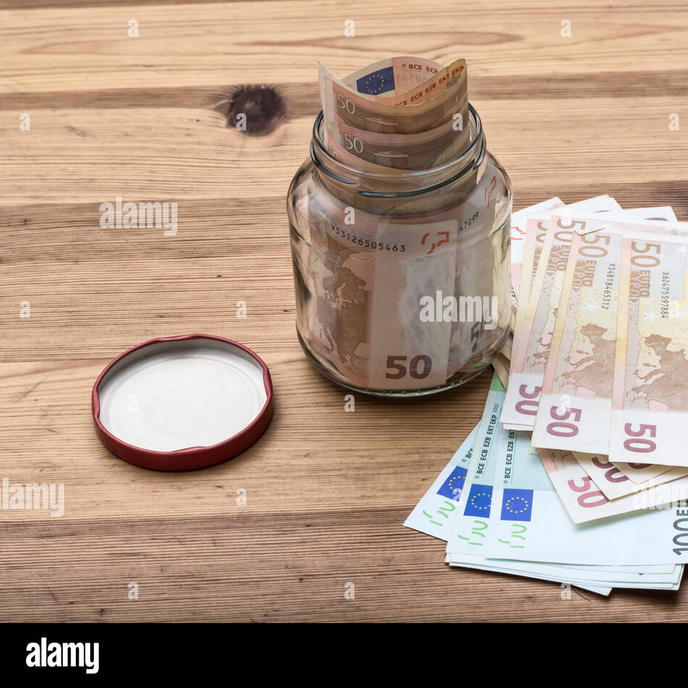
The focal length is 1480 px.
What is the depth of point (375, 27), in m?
0.69
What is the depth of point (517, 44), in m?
0.68
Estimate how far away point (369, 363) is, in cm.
50.3
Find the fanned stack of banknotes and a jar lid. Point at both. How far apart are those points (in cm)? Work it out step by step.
Fanned stack of banknotes: pixel (629, 399), depth ≈ 50.9 cm
Jar lid: pixel (183, 402), depth ≈ 50.7 cm
Difference in the image plane ≈ 15.3 cm
Depth difference = 50.9 - 50.7 = 0.2 cm
Total distance = √(difference in the image plane² + depth difference²) = √(15.3² + 0.2²) = 15.3 cm
